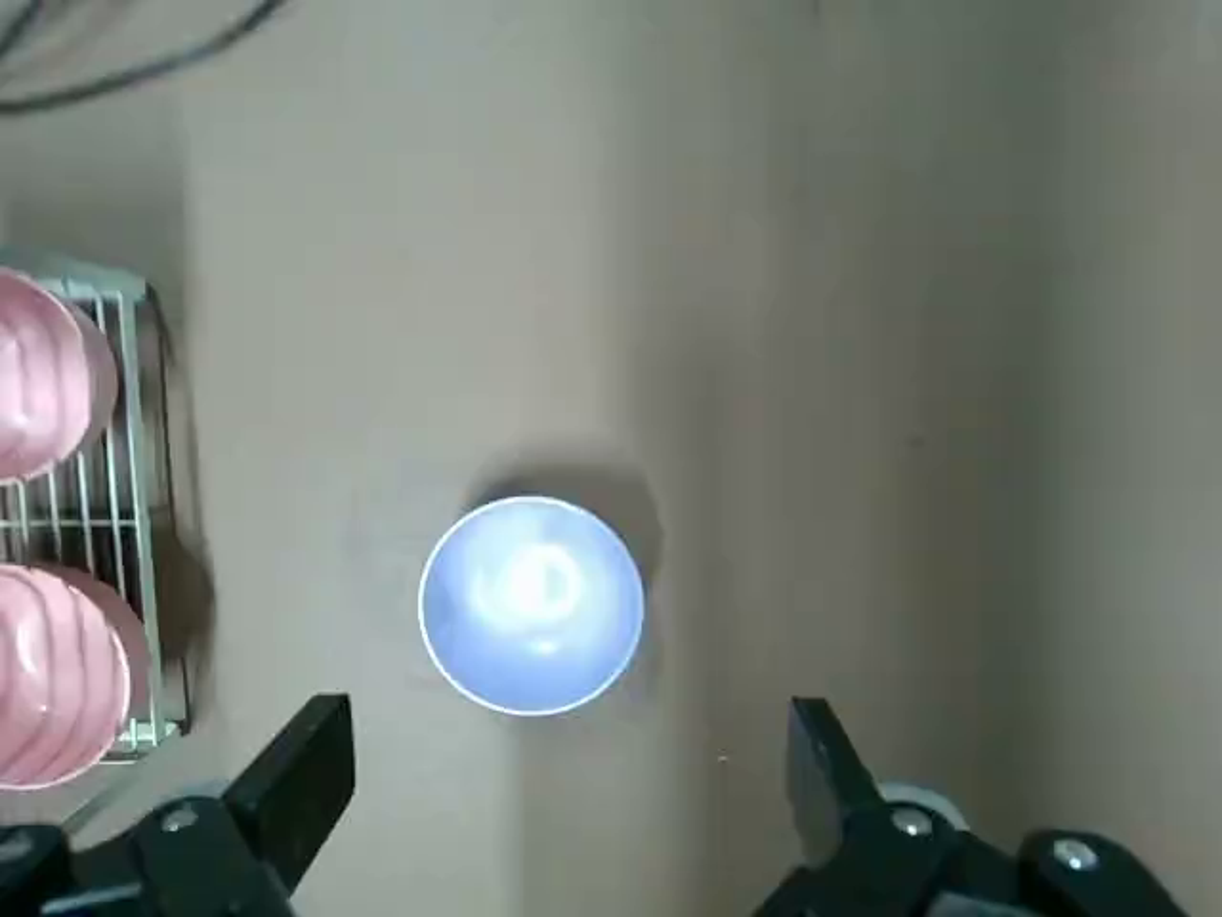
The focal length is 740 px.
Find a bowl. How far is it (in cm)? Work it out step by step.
Location: (531, 591)
Edges: (419, 606), (644, 606)
Size in the image = 644 − 419 = 225 px
True size ≈ 14.1 cm
Distance from the camera = focal length × true size ÷ size in the image = 740 × 14.1 ÷ 225 = 46.4 cm
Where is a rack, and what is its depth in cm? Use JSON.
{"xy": [86, 514], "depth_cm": 48.6}
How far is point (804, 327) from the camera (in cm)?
49.3
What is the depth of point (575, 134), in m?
0.481
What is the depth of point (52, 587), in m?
0.442
